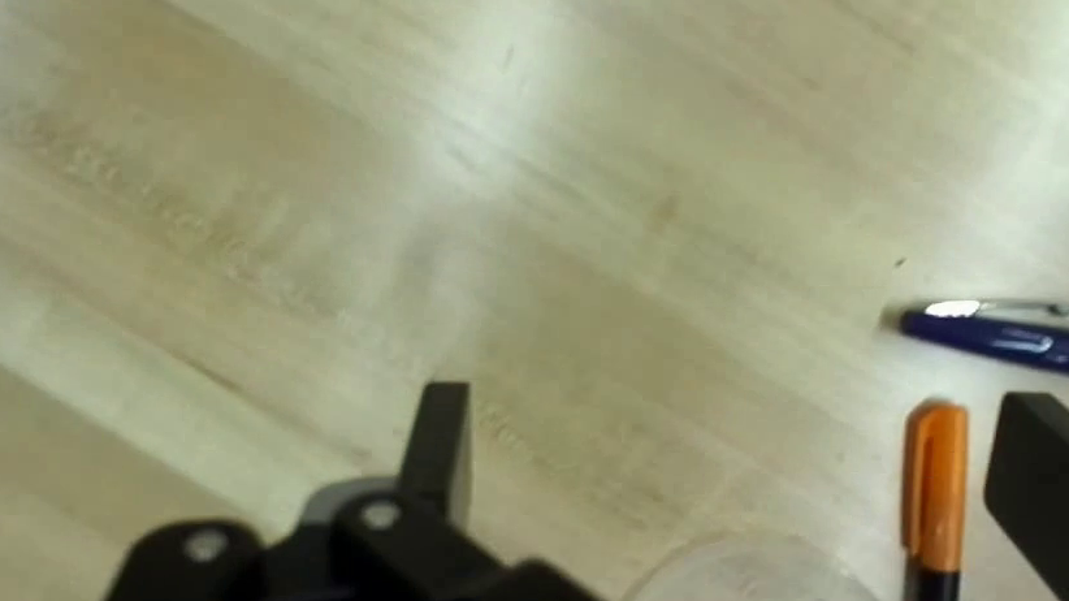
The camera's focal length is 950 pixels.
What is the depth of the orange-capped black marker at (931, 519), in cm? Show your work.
Physical span ≈ 1.6 cm
Opposite edges: (902, 519), (964, 521)
Span in pixels = sqrt((964 - 902)^2 + (521 - 519)^2) = 62 px
Distance = focal length * physical span / span in pixels = 950 * 1.6 / 62 = 24.5 cm
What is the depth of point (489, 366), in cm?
25.3
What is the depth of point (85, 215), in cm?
25.3
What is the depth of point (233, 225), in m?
0.251
